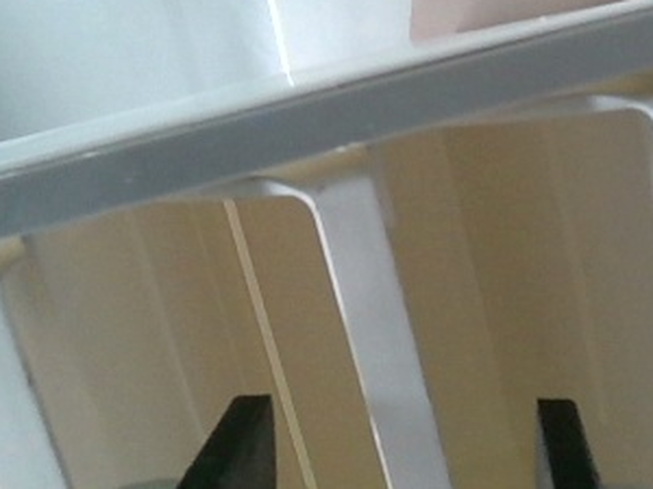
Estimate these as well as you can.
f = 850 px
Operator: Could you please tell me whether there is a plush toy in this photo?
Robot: No, there is no plush toy in the photo.
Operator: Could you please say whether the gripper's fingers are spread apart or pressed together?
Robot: Spread apart
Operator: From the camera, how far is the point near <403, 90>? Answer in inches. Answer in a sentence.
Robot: The depth is 5.6 inches.
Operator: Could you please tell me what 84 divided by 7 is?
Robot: 84 divided by 7 is 12.
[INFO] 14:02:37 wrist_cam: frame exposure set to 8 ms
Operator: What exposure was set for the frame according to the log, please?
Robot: 8 ms
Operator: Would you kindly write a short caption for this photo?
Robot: A tilted close-up of a grey frame with brown surfaces behind it, seen past two dark gripper fingers.
